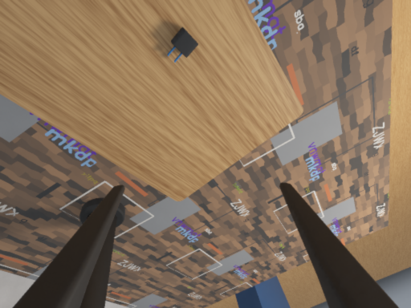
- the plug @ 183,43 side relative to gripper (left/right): left
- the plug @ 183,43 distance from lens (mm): 304
